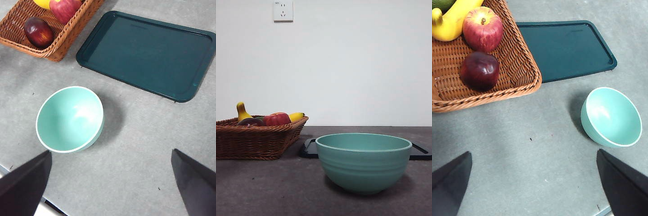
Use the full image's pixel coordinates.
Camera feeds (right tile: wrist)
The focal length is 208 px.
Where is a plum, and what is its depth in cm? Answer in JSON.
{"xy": [480, 70], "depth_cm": 32.2}
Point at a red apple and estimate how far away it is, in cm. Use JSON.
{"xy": [482, 28], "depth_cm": 35.0}
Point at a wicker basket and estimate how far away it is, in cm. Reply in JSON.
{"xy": [522, 68], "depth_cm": 37.8}
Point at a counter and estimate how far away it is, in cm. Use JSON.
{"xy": [522, 170], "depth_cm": 33.8}
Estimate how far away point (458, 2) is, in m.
0.380
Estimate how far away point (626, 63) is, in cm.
56.6
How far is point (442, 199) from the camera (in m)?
0.091
